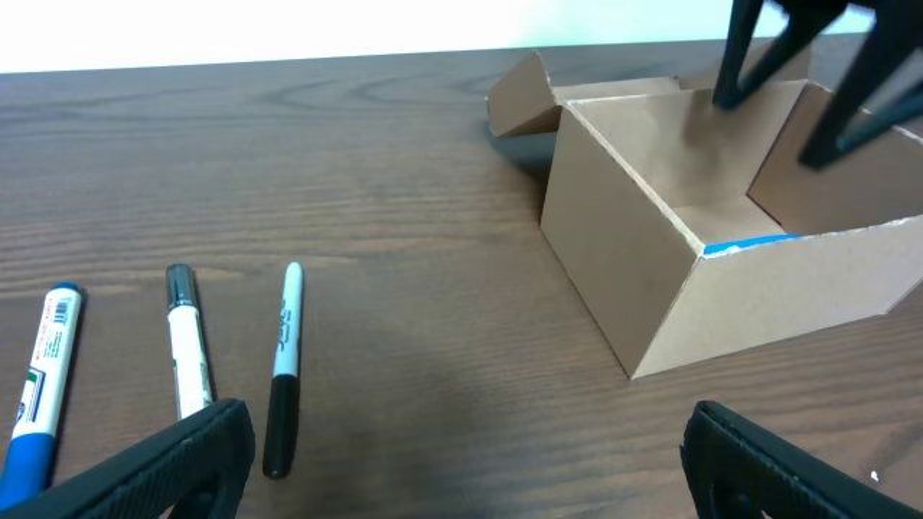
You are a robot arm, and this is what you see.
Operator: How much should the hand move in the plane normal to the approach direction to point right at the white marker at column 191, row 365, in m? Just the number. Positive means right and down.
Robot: (-0.14, 0.08)
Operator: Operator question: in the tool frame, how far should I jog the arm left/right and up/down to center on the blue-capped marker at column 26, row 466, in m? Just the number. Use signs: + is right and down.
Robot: (-0.19, 0.10)
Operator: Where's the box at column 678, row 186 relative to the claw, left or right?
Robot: right
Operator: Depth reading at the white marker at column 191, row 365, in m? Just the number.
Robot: 0.24
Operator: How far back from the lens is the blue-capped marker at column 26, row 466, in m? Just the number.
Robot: 0.20
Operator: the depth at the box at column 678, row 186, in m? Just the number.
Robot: 0.37
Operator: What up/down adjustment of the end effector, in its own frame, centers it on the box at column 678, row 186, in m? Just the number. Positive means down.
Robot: 0.04
